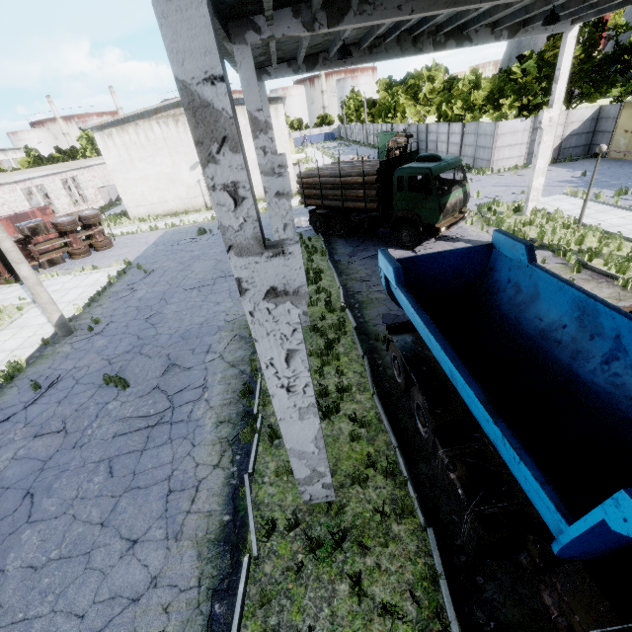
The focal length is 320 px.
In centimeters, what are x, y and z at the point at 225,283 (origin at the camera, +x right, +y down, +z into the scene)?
(-428, -152, 1496)

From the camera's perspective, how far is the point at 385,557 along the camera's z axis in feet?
16.3

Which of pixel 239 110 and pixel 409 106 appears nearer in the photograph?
pixel 239 110

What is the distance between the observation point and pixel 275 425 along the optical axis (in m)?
7.49

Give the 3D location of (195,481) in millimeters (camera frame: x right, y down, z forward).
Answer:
(-2505, 3425, 6543)

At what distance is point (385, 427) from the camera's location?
22.9 feet

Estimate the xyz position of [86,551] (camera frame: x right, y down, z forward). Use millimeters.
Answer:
(-4127, 4233, 5680)

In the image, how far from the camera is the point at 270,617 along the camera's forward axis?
4562mm

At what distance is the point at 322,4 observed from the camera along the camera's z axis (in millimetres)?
6781

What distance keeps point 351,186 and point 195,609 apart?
1595 cm

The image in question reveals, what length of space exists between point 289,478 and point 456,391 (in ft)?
12.0

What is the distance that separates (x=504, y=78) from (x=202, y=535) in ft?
129

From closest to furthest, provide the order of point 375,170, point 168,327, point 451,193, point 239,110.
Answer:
point 168,327
point 451,193
point 375,170
point 239,110

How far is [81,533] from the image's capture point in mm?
5961

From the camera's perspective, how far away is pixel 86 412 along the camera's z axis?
878cm

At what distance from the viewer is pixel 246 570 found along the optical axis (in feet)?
16.3

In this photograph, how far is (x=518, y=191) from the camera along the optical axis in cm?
2125

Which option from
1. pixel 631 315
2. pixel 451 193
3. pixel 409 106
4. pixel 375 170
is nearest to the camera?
pixel 631 315

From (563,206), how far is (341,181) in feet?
41.0

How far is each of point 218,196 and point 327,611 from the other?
5690 mm

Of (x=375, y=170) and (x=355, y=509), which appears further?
(x=375, y=170)

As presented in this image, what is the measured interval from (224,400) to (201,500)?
8.59 ft

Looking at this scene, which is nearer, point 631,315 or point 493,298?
point 631,315
